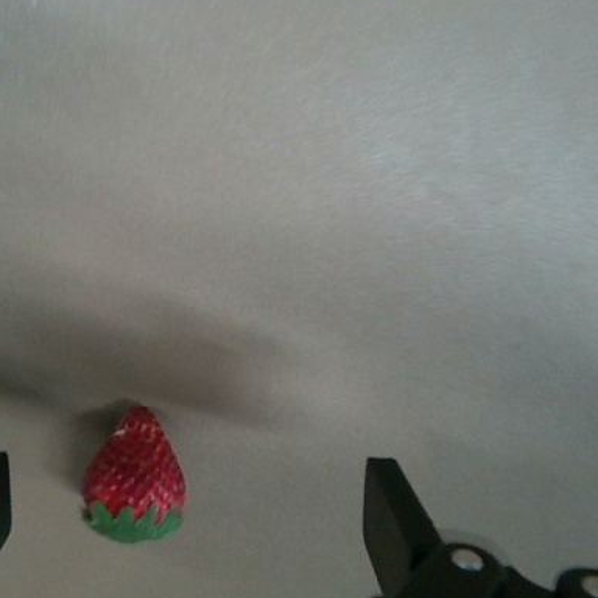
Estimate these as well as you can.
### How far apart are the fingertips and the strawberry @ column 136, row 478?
That's about 1.5 cm.

